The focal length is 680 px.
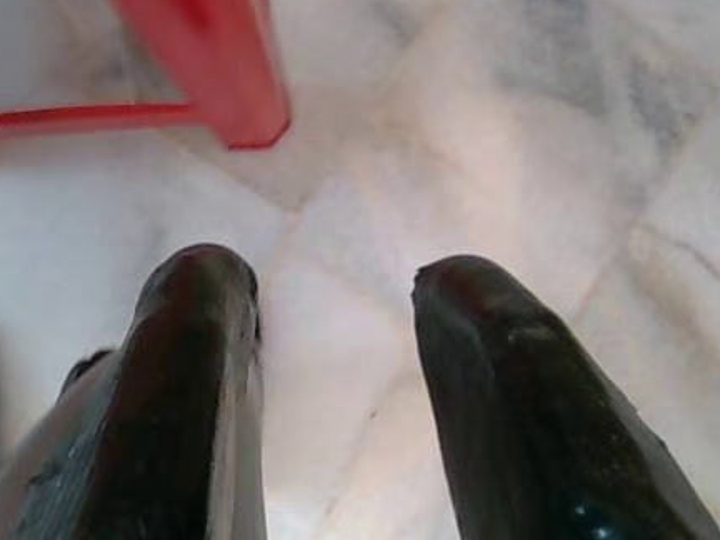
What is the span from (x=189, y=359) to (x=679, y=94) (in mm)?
720

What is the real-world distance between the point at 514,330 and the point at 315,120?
1.910 feet

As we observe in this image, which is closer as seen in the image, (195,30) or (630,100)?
(195,30)

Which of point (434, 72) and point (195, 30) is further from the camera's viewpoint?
point (434, 72)

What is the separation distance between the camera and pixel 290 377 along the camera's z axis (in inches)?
25.38

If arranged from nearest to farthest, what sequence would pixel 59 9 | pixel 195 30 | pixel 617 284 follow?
pixel 195 30 → pixel 59 9 → pixel 617 284

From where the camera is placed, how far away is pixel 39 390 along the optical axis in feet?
2.03

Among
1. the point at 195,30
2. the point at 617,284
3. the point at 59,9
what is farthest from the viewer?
the point at 617,284

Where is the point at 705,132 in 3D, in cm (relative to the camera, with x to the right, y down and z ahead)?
(33.9, -13.7, 68.5)

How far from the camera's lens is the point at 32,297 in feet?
2.00

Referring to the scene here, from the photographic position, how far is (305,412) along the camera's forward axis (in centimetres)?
64.7

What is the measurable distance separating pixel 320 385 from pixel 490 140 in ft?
0.95

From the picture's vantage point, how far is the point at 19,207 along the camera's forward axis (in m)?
0.60

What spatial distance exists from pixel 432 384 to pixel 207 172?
0.56m

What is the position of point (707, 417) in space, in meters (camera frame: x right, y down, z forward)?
(0.346, 0.147, 0.710)

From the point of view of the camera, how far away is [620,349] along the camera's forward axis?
69.2 centimetres

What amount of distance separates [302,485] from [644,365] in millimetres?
359

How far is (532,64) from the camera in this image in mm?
659

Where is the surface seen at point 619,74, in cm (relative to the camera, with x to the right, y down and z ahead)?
(25.2, -19.3, 67.0)

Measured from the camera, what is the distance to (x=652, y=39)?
2.206ft

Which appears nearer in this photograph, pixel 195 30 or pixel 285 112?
pixel 195 30

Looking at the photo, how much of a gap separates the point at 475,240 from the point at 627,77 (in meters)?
0.22

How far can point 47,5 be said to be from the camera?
0.59 metres
